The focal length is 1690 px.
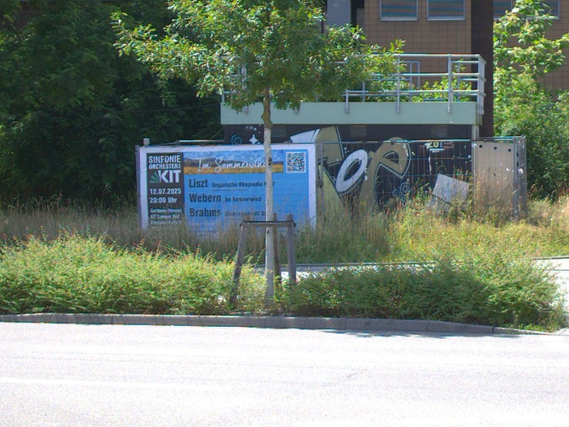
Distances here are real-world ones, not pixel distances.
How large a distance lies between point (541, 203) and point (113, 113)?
11094 mm

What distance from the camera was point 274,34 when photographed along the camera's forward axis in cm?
2066

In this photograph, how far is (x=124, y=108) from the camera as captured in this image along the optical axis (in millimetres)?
40508

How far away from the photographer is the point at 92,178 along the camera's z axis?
39.2 meters

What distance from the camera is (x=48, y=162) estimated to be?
132 ft

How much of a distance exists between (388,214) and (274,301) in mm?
8249

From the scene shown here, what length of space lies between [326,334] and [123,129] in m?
20.1

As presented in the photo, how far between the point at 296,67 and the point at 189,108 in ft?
63.5

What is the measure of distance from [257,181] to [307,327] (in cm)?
1070

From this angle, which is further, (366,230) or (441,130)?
(441,130)

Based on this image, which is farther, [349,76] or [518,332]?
[349,76]

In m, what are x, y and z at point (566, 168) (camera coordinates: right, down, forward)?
(6.71, -1.06, 40.07)

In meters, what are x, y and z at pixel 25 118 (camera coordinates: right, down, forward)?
(-5.96, -2.18, 39.37)

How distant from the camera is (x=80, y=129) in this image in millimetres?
40111

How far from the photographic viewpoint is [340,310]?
20481 millimetres

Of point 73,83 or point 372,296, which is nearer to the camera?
point 372,296

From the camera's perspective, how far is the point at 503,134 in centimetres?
3703

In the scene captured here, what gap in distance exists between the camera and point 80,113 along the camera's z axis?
3943 centimetres

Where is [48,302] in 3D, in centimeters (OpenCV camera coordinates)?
(-300, 112, 2165)

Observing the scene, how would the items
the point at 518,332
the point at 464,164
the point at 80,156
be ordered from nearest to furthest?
the point at 518,332 < the point at 464,164 < the point at 80,156

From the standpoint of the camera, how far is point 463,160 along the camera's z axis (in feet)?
101

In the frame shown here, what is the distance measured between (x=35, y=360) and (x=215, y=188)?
14.5 m

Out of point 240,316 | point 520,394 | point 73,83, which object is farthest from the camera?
point 73,83
